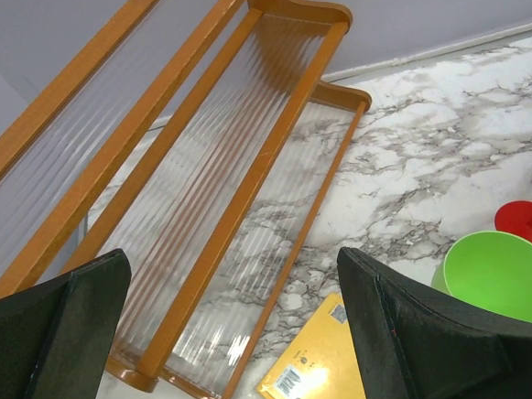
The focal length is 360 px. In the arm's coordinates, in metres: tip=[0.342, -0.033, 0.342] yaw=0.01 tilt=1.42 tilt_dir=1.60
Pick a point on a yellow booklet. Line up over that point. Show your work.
Yellow booklet: at (313, 384)
Where the gripper would land: (288, 365)
Gap right in the picture ~ 0.027 m
Gap up in the picture ~ -0.021 m
Picture right, in the arm's axes = (cos(yaw), sin(yaw)) = (cos(0.01), sin(0.01)) = (1.000, 0.010)
Picture up, in the arm's axes = (-sin(yaw), cos(yaw)) = (-0.010, 1.000)
Move = gap right * picture right + gap up * picture up = 0.027 * (1.000, 0.010) + (-0.021) * (-0.010, 1.000) = (0.027, -0.021) m
New position = tip + move = (0.342, -0.033) + (0.027, -0.021) = (0.369, -0.054) m
Distance to move = sqrt(0.027**2 + (-0.021)**2) = 0.034 m
Lined up before the move (within 0.02 m)? 0.034 >= 0.02, so no
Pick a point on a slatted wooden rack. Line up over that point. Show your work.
Slatted wooden rack: at (180, 207)
Where the gripper would land: (288, 365)
Gap right in the picture ~ -0.153 m
Gap up in the picture ~ 0.236 m
Picture right, in the arm's axes = (cos(yaw), sin(yaw)) = (cos(0.01), sin(0.01)) = (1.000, 0.010)
Picture up, in the arm's axes = (-sin(yaw), cos(yaw)) = (-0.010, 1.000)
Move = gap right * picture right + gap up * picture up = -0.153 * (1.000, 0.010) + 0.236 * (-0.010, 1.000) = (-0.155, 0.234) m
New position = tip + move = (0.342, -0.033) + (-0.155, 0.234) = (0.187, 0.201) m
Distance to move = sqrt((-0.155)**2 + 0.234**2) = 0.281 m
Lined up before the move (within 0.02 m)? 0.281 >= 0.02, so no
